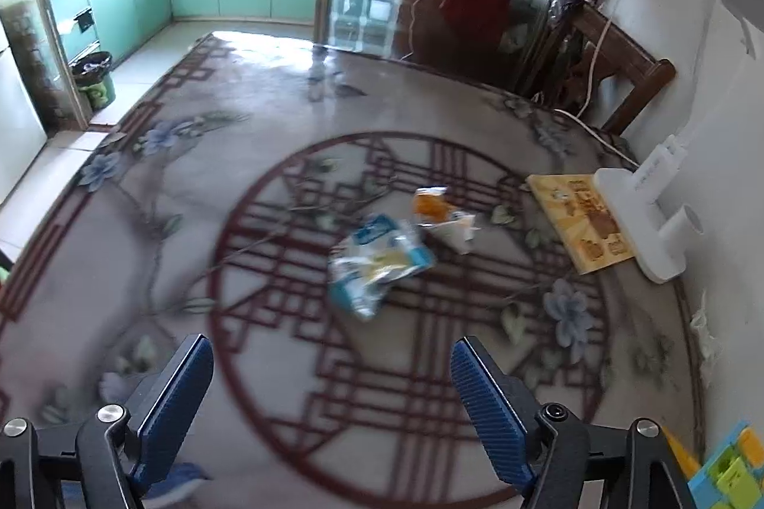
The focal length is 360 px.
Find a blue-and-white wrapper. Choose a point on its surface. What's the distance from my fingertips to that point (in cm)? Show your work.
Where the fingertips would meet: at (332, 336), depth ≈ 12.9 cm
Blue-and-white wrapper: at (378, 263), depth ≈ 32.6 cm
Forward = object depth - fingertip depth = 32.6 - 12.9 = 19.7 cm
Right of the fingertips ≈ 4.3 cm
Down from the fingertips ≈ -1.2 cm
Total distance = √(forward² + right² + down²) = √(19.7² + 4.3² + (-1.2)²) = 20.2 cm
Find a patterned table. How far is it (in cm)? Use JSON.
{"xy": [278, 417], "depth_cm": 25.4}
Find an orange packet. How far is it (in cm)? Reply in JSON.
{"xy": [430, 204], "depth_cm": 35.5}
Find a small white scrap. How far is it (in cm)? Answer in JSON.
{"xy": [462, 231], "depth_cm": 32.7}
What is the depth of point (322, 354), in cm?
28.7
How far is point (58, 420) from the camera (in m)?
0.219
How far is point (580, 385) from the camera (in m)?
0.277
